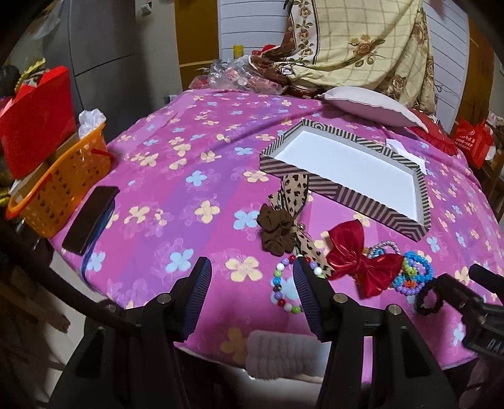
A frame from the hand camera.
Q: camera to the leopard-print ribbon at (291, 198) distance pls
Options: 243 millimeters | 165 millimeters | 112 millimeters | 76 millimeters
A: 243 millimeters
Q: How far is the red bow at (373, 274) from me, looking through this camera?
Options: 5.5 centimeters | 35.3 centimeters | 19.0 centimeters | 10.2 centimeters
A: 19.0 centimeters
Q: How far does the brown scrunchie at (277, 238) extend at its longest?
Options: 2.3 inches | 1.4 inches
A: 2.3 inches
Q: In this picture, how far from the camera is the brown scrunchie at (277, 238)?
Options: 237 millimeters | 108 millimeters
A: 237 millimeters
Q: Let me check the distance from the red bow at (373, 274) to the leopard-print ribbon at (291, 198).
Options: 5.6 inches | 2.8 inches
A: 5.6 inches
